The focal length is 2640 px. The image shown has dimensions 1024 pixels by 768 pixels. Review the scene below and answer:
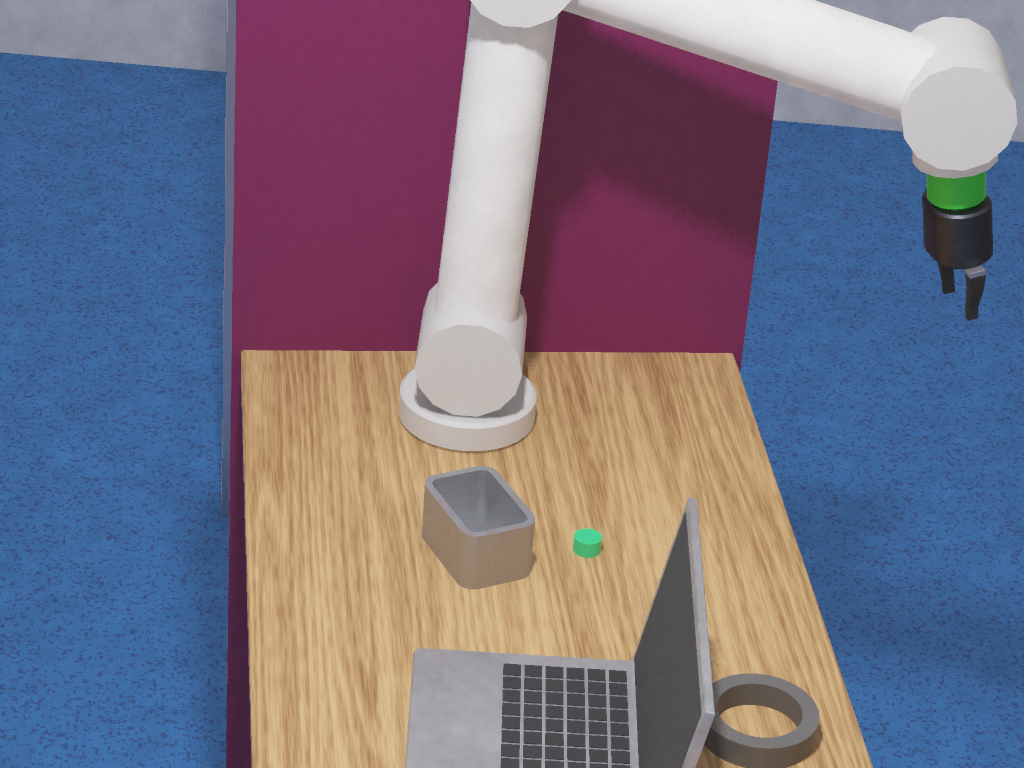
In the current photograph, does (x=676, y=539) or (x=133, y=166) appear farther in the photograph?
(x=133, y=166)

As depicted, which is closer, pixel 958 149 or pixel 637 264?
pixel 958 149

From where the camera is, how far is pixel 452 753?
2258 mm

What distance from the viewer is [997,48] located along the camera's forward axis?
2.538m

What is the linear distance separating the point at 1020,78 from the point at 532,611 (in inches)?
131.58

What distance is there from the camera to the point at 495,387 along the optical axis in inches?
104.69

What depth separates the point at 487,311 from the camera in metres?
2.636

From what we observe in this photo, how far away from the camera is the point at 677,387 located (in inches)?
111.35

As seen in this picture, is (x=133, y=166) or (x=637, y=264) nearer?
(x=637, y=264)

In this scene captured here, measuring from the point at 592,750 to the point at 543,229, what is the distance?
0.710 metres

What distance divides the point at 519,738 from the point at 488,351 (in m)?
0.494

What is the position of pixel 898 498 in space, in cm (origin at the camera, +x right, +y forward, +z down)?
(64.1, 437.2, 19.0)

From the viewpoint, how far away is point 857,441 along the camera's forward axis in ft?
14.821

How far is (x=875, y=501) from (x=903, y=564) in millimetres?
180

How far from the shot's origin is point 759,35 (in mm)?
2464

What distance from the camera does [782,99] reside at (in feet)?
18.304

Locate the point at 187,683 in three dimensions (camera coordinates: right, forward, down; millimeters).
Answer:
(-471, 3824, 434)

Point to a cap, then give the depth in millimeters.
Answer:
(587, 543), 2536 millimeters
